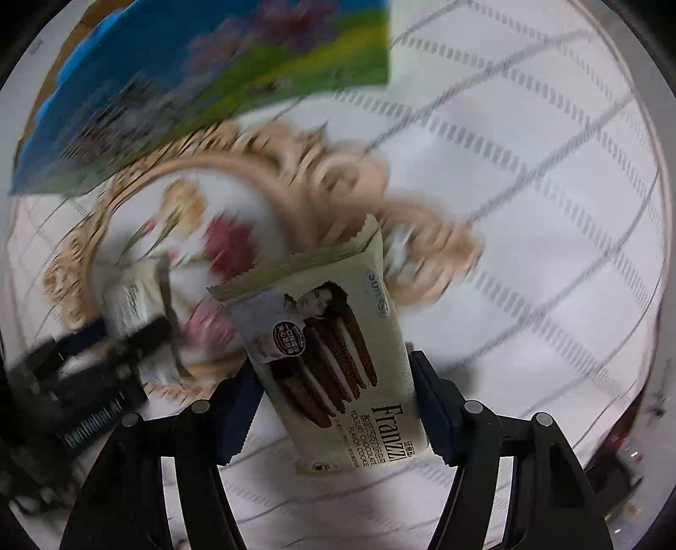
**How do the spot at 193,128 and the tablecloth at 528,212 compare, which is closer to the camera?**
tablecloth at 528,212

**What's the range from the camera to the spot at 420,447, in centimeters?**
9.4

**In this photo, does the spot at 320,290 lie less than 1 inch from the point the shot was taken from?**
nope

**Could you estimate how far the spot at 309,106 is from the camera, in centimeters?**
13.7

